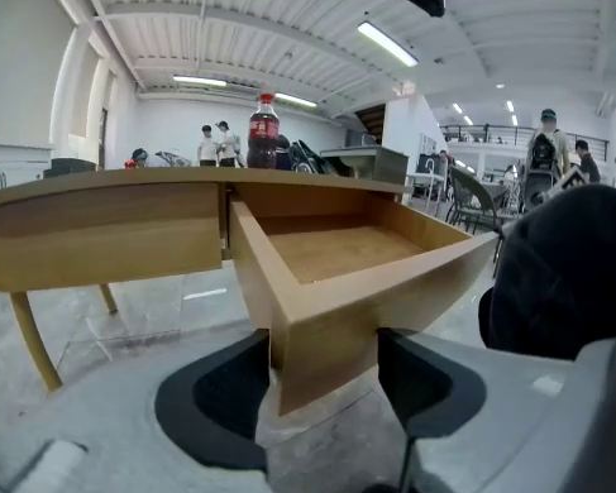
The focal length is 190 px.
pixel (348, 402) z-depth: 0.4 m
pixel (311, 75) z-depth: 3.5 m
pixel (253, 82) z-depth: 3.9 m
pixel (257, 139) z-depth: 0.3 m
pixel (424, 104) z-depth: 3.5 m
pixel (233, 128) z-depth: 4.7 m
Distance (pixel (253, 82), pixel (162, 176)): 5.6 m
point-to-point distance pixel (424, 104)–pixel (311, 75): 2.8 m
